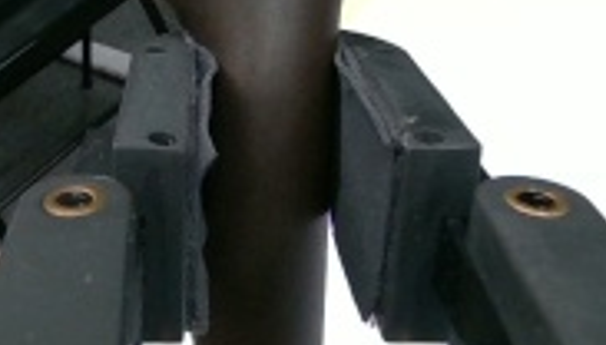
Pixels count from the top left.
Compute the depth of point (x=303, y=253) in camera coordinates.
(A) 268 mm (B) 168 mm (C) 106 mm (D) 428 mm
C
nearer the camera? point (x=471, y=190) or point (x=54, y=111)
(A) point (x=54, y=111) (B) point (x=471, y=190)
B
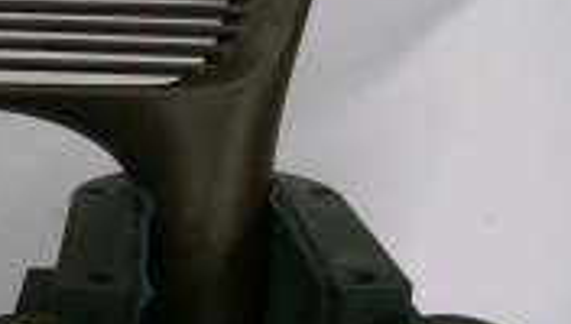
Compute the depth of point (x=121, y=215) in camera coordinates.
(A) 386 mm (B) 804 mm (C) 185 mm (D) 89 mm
D
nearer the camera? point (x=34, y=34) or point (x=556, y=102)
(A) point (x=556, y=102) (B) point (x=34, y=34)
B
